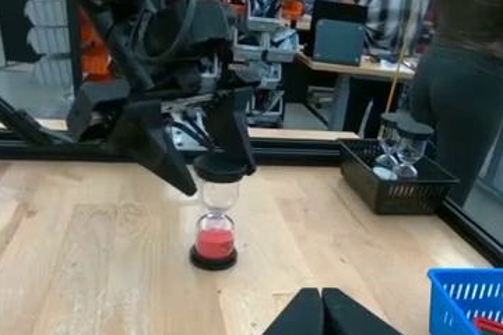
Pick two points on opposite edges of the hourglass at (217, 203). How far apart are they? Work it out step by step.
Real size ≈ 10.8 cm
Edges: (215, 270), (219, 154)
Apparent size = √((219 - 215)² + (270 - 154)²) = 116 px
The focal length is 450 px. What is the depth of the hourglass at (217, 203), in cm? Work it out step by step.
Depth = focal length × real size / apparent size = 450 × 10.8 / 116 = 41.9 cm
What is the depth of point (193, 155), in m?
0.656
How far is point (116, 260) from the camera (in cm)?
42.0
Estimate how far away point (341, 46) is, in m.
2.139
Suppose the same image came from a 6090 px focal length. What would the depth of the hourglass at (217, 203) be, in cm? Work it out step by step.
Depth = focal length × real size / apparent size = 6090 × 10.8 / 116 = 567.0 cm
